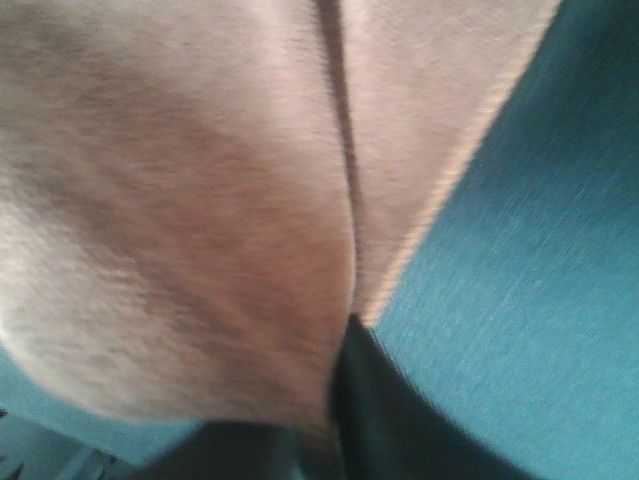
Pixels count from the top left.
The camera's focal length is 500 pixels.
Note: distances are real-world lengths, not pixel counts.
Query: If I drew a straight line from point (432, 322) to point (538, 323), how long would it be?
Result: 4.1 cm
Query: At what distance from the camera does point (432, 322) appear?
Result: 21.1 cm
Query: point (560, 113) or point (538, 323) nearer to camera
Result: point (560, 113)
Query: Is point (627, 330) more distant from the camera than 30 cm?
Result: nope
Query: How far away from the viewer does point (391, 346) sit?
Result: 22.1 cm
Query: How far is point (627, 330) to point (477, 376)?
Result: 6.1 cm
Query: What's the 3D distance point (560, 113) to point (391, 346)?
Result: 11.7 cm
